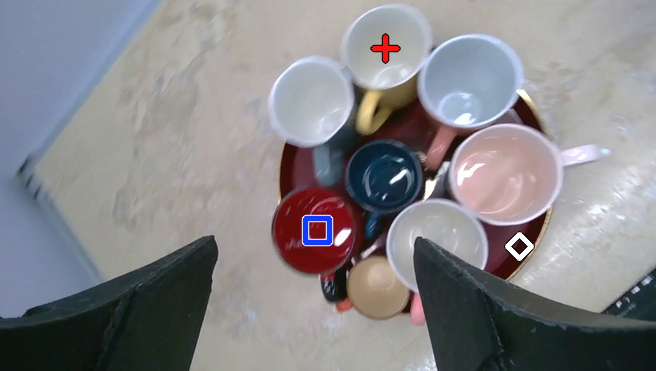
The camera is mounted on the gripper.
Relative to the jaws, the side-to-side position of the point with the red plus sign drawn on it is 6 cm right.
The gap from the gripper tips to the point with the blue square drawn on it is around 20 cm.
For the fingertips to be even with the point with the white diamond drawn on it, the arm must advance 10 cm.
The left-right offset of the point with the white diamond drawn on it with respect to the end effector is 20 cm right.
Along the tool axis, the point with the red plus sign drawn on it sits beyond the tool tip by 24 cm.
